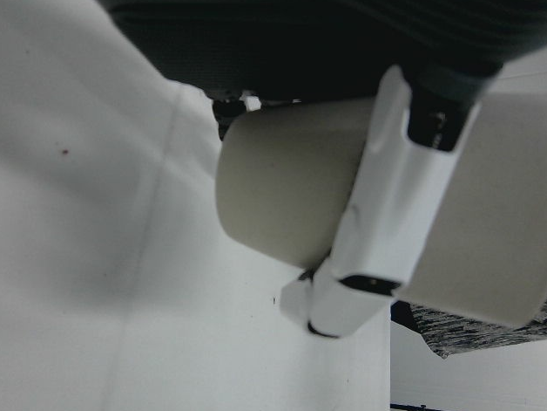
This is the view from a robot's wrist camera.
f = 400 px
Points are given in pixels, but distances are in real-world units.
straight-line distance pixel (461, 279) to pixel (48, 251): 163 millimetres
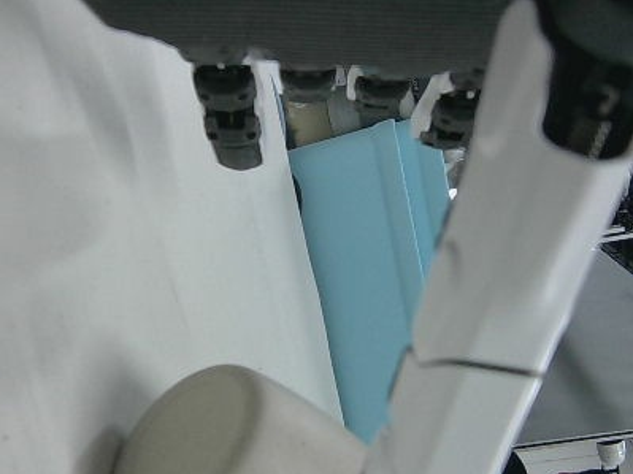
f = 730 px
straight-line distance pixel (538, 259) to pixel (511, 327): 9 millimetres
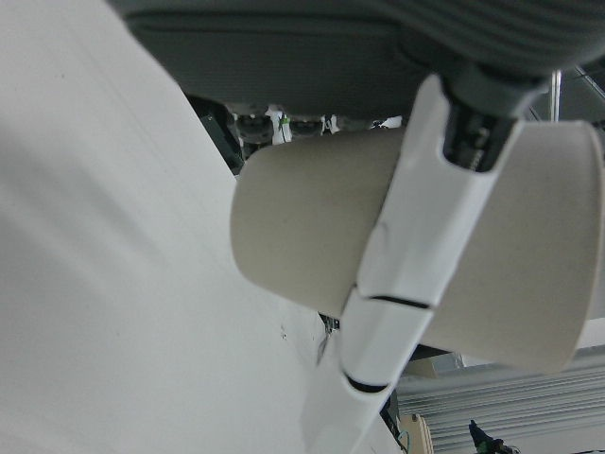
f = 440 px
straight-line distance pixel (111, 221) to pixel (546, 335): 312 millimetres
